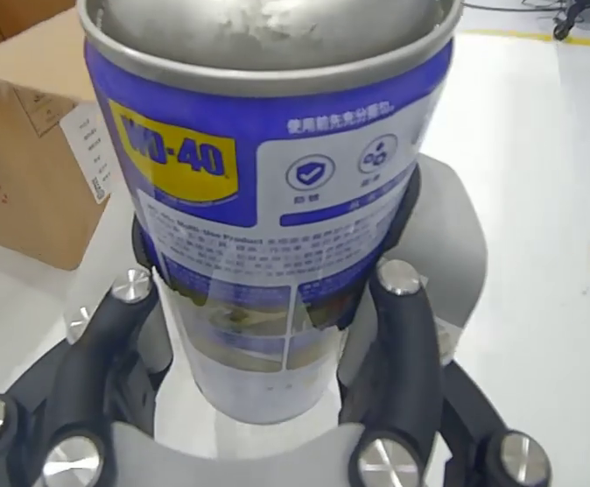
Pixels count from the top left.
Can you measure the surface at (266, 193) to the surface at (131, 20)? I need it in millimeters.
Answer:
34mm.
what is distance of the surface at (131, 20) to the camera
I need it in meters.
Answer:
0.06m.
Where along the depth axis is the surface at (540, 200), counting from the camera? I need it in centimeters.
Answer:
33cm.
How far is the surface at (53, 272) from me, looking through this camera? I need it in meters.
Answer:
0.29m.
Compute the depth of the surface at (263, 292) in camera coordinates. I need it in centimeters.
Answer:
9cm.
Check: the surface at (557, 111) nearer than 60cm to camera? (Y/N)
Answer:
Y.
